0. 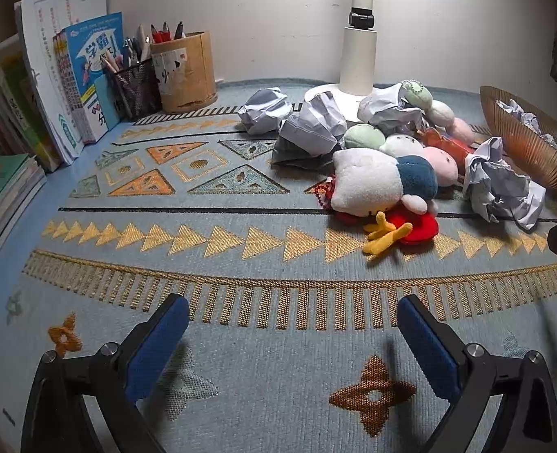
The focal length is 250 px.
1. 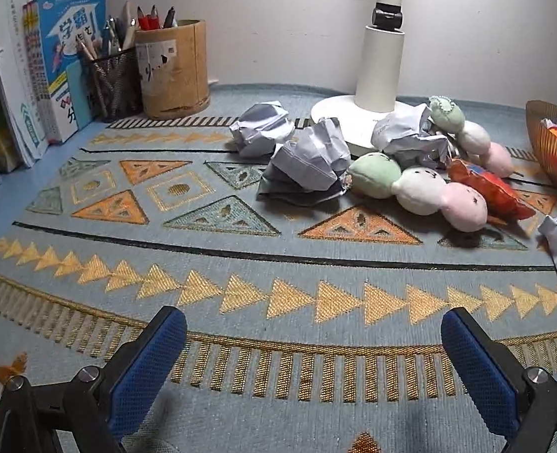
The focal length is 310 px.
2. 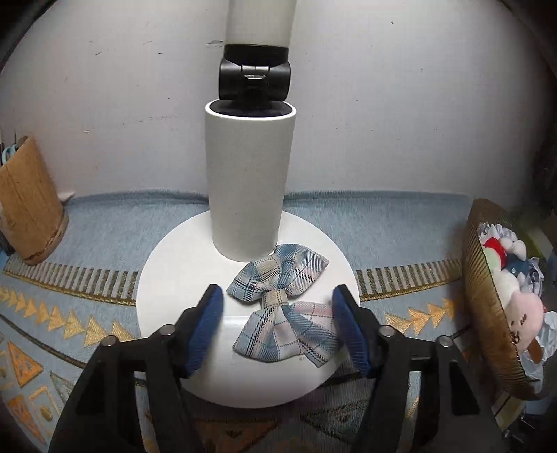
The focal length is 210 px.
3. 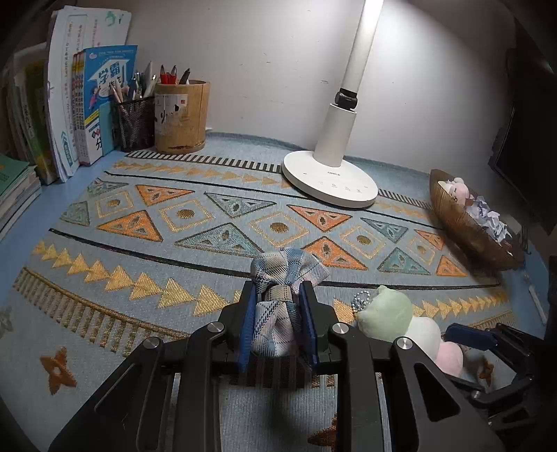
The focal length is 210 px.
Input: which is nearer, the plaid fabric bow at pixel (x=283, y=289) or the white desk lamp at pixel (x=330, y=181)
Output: The plaid fabric bow
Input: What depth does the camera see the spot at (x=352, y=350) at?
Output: 64 mm
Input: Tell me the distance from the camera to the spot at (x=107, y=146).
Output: 280 mm
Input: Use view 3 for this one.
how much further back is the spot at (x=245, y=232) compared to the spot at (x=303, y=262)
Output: 72 mm
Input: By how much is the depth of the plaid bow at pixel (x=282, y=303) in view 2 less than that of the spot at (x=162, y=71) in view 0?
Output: 170 mm
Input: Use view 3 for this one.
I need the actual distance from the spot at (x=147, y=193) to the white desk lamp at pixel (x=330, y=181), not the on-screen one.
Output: 246 mm
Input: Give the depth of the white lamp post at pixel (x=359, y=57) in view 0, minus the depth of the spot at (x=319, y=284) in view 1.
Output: 91 mm
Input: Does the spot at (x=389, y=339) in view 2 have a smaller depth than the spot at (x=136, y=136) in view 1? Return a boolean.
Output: True
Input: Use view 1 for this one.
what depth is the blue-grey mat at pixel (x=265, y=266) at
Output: 187 mm
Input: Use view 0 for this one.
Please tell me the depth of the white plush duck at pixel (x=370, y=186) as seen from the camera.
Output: 152 mm
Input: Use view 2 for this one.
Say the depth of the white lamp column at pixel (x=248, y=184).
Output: 105 mm
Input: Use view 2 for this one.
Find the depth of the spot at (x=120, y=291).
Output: 132 mm
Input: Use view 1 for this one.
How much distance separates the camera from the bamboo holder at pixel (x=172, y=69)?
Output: 317 mm
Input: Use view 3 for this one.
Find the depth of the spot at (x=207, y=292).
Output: 150 mm
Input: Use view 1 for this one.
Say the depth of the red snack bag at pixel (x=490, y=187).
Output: 194 mm
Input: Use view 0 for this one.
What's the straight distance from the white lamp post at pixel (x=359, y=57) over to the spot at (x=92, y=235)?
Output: 370 mm
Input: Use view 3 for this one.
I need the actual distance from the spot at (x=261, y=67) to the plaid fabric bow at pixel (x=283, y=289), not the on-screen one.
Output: 365 mm
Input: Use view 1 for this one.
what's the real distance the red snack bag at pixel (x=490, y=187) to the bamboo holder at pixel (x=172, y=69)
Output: 352 mm
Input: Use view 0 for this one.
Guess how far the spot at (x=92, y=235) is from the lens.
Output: 179 mm
